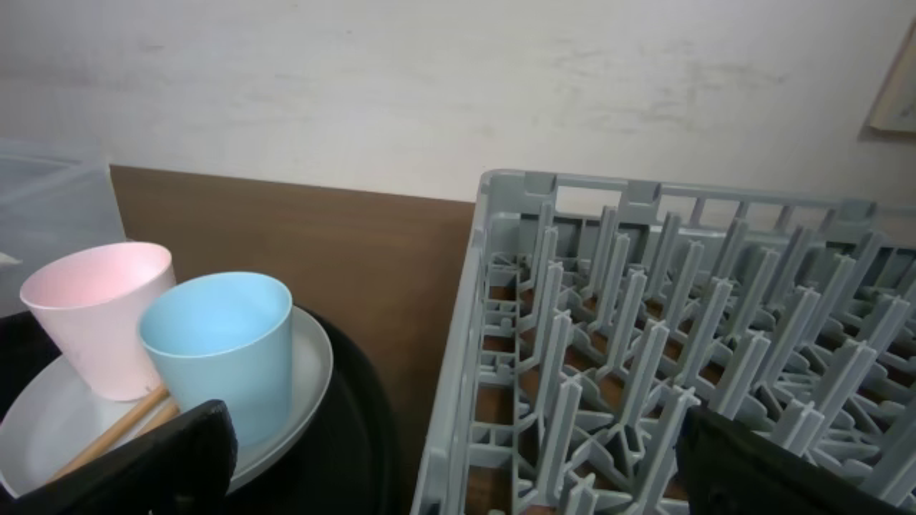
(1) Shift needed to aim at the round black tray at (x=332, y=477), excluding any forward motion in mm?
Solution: It needs 70 mm to the left and 153 mm down.
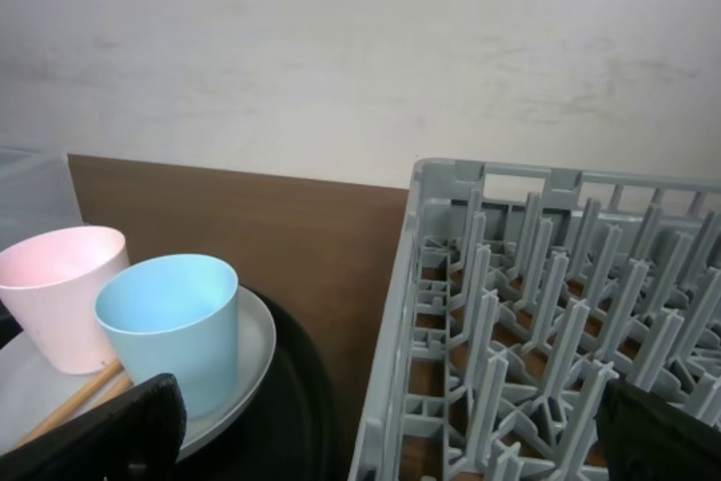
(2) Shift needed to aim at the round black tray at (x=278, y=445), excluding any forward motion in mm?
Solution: It needs 68 mm to the left and 153 mm down.
